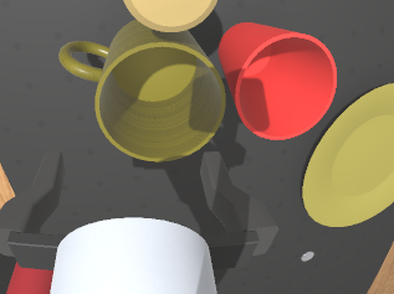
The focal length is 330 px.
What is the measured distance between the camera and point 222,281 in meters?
0.514

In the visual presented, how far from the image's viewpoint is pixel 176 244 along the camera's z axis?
99 mm

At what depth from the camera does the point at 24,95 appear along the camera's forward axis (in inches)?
11.70

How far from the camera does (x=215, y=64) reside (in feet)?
1.035

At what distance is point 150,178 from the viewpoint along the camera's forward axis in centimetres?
37.6
